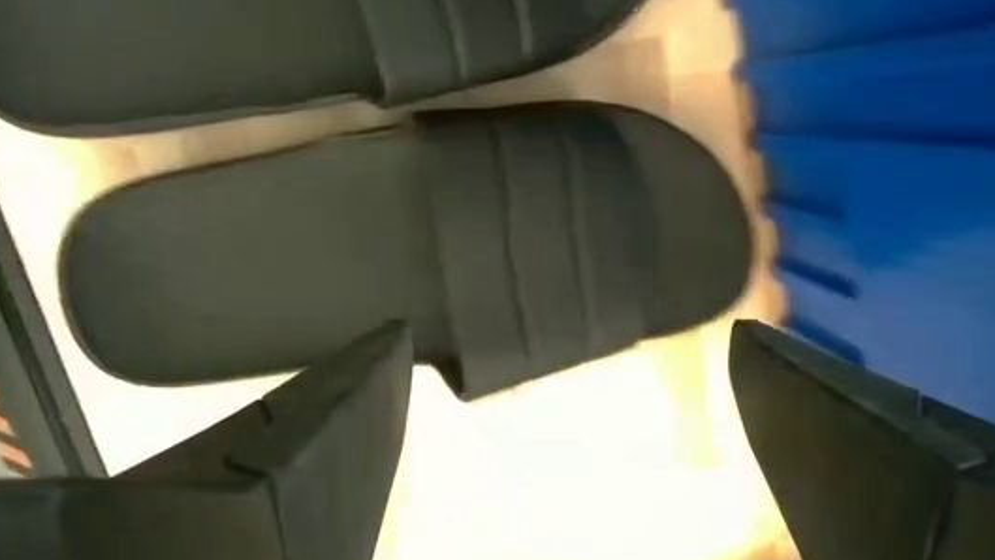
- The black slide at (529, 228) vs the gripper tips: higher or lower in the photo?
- Higher.
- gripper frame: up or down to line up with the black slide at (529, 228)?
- Down.
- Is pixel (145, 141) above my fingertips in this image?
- Yes.
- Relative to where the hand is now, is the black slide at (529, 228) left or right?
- Left.
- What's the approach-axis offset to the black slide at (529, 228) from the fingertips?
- 12 centimeters.
